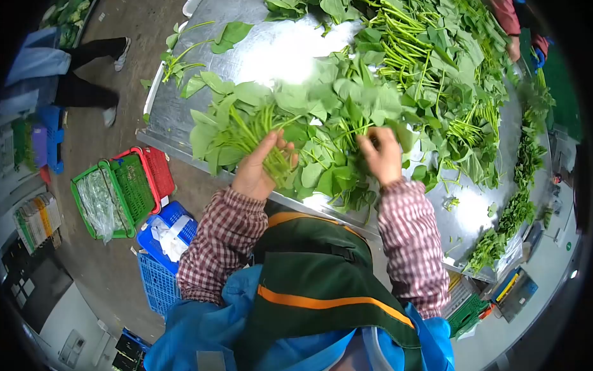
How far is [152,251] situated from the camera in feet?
3.953

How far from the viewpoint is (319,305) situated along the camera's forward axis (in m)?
0.185

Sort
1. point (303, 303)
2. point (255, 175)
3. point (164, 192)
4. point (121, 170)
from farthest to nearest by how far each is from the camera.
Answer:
point (164, 192), point (121, 170), point (255, 175), point (303, 303)

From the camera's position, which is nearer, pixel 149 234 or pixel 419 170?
pixel 419 170

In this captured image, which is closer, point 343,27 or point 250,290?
point 250,290

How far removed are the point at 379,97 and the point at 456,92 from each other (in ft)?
0.675

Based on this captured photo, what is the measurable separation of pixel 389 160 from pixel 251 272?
0.907 ft

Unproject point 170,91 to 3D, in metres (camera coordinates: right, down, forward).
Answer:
(-0.292, -0.224, 0.351)

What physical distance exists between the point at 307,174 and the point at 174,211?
116.3 cm

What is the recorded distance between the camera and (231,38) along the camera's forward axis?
31.5 centimetres

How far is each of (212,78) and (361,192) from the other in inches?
16.40

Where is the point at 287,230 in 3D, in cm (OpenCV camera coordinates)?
(-1.8, 9.0, 38.9)

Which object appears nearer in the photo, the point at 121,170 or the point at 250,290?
the point at 250,290

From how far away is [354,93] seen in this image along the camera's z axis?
1.057 feet

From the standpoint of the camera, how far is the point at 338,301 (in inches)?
7.47

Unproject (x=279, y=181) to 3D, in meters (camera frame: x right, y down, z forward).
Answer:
(-0.028, -0.006, 0.317)

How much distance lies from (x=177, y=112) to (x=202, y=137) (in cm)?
11.5

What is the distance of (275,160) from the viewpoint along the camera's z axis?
29.6cm

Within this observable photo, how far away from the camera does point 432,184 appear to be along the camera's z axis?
0.409 metres

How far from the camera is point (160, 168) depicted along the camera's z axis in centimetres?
105.2

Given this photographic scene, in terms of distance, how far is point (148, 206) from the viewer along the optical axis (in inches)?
36.74

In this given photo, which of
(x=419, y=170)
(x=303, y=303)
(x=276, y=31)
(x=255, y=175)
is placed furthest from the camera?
(x=419, y=170)

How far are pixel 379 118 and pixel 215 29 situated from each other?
0.407m
